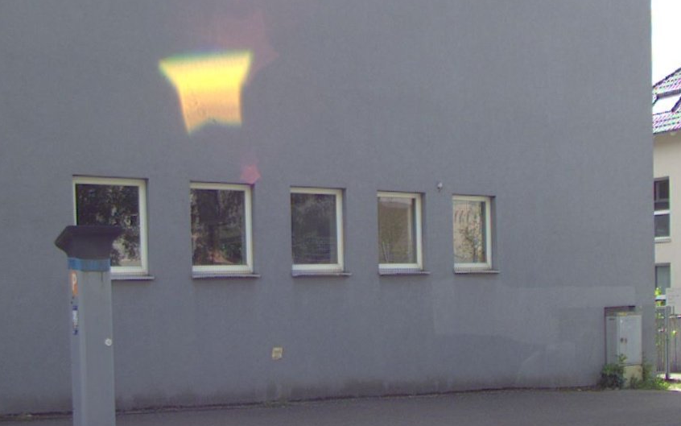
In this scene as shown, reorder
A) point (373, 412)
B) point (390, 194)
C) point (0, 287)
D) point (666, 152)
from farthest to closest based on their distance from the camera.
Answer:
1. point (666, 152)
2. point (390, 194)
3. point (373, 412)
4. point (0, 287)

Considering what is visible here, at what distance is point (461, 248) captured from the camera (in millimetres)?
14472

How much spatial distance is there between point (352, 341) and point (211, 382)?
245 centimetres

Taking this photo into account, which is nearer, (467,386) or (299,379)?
(299,379)

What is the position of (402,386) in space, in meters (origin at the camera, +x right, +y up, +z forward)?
(0.94, -2.57, 12.18)

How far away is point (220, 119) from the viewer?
1092 centimetres

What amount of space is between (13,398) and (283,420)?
3258 millimetres

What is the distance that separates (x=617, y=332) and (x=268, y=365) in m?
7.68

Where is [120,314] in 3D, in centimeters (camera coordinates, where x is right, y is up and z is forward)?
(-282, -123, 981)

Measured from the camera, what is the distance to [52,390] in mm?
9184

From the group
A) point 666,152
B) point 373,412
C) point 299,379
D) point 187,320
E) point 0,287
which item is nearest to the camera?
point 0,287

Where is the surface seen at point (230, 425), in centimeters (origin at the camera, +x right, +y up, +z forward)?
(-117, -217, 820)

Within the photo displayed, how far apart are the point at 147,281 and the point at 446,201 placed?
547 centimetres

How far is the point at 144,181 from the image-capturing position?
10161mm

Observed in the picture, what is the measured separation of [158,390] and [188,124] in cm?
342

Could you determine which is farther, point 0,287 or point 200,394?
point 200,394

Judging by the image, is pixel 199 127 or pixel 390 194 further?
pixel 390 194

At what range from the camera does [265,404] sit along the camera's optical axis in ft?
32.0

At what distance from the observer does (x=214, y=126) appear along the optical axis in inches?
428

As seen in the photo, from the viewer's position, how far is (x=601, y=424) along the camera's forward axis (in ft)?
30.8

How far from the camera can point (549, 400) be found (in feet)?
37.0

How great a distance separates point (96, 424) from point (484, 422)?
15.7ft

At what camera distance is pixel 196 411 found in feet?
29.7
